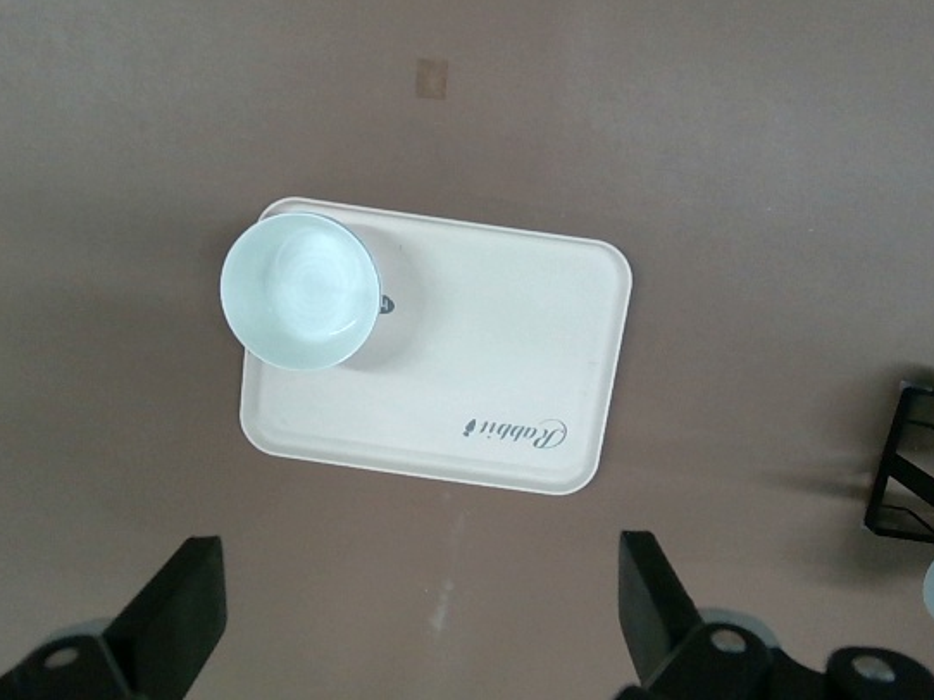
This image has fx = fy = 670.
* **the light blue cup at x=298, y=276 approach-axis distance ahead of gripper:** 37 centimetres.
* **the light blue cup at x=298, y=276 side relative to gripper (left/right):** Left.
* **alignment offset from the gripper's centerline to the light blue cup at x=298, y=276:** Left 12 centimetres and up 4 centimetres.
